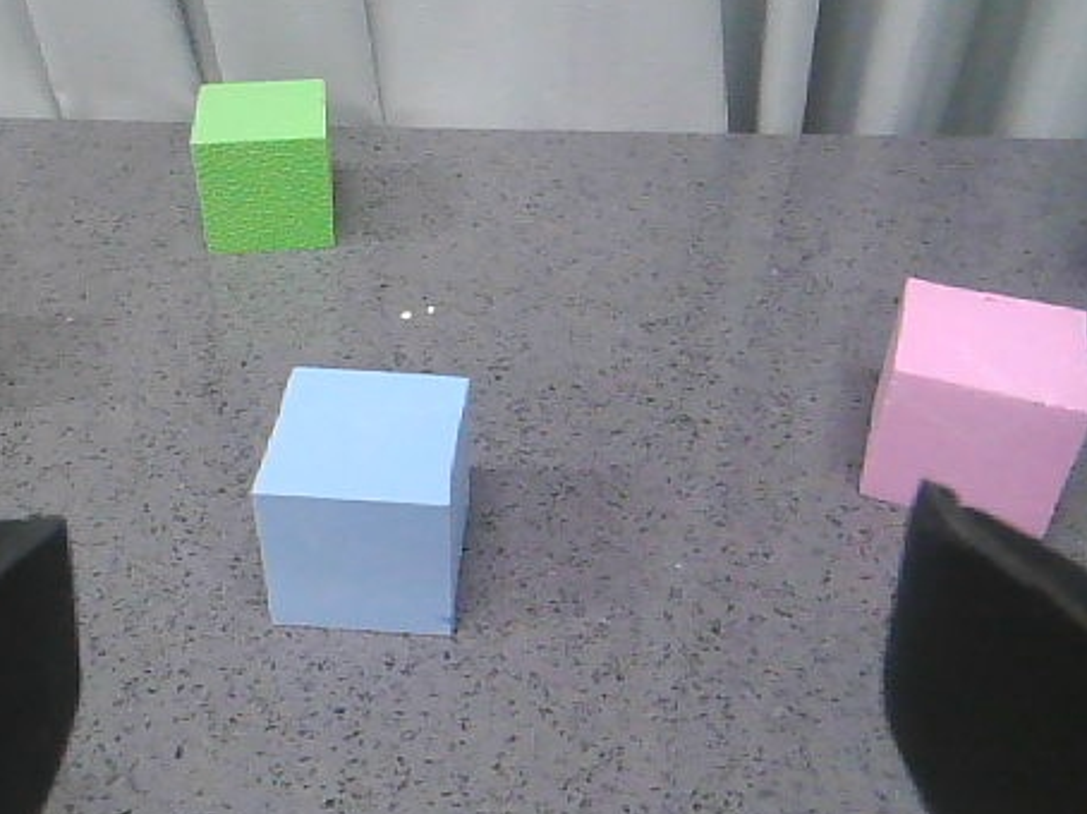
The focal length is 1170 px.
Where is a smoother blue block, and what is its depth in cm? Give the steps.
Position in the image: (362, 489)
Edges: (353, 629), (369, 371)
Apparent span = √((369 − 353)² + (629 − 371)²) = 258 px
True span ≈ 8.4 cm
Distance from the camera = focal length × true span ÷ apparent span = 1170 × 8.4 ÷ 258 = 38.1 cm
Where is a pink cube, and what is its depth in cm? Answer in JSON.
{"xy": [985, 398], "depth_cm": 38.9}
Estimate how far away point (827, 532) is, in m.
0.418
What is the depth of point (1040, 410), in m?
0.384
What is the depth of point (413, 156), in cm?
64.4
